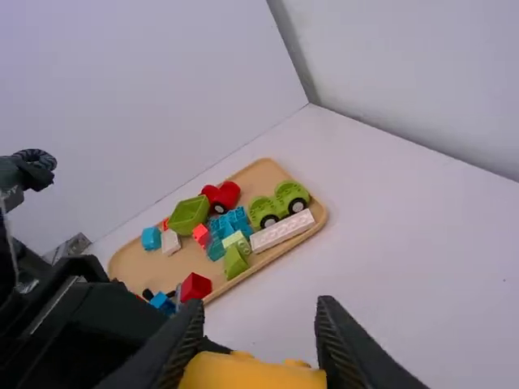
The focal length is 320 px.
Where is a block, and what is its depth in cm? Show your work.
Position in the image: (300, 222)
Opposite edges: (251, 245), (312, 216)
Size in pixels = sqrt((312 - 251)^2 + (245 - 216)^2) = 68 px
Real size: about 9.7 cm
Distance from the camera = focal length * real size / size in pixels = 320 * 9.7 / 68 = 45.6 cm
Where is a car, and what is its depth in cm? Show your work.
Position in the image: (290, 198)
Opposite edges: (249, 216), (306, 189)
Size in pixels = sqrt((306 - 249)^2 + (216 - 189)^2) = 63 px
Real size: about 9.5 cm
Distance from the camera = focal length * real size / size in pixels = 320 * 9.5 / 63 = 48.3 cm
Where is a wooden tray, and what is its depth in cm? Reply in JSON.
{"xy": [143, 269], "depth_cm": 56.0}
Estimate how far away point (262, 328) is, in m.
0.362
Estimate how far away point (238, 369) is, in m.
0.070
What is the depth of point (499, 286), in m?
0.282
